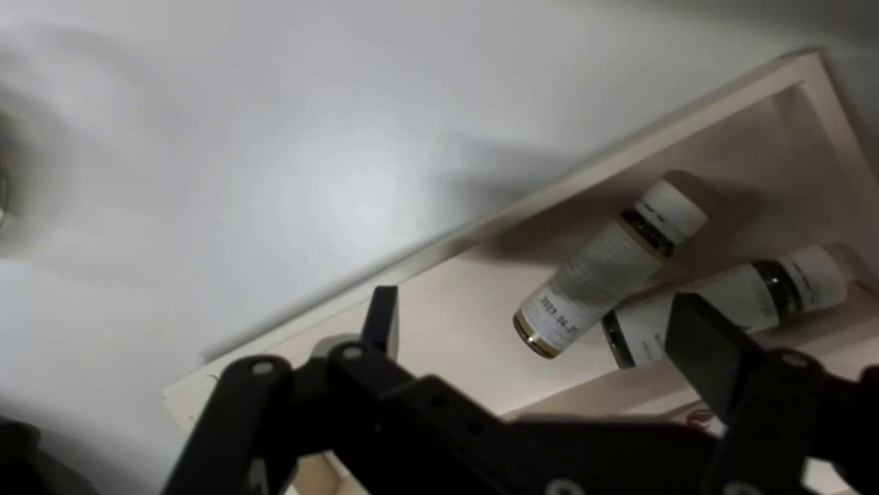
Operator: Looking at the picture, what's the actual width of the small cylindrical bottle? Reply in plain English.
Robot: The true width of the small cylindrical bottle is 26 millimeters.
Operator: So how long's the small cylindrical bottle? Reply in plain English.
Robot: In the real world, the longest dimension of the small cylindrical bottle is about 90 millimeters.
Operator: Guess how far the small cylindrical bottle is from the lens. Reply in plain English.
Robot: The distance from the camera to the small cylindrical bottle is 188 millimeters.
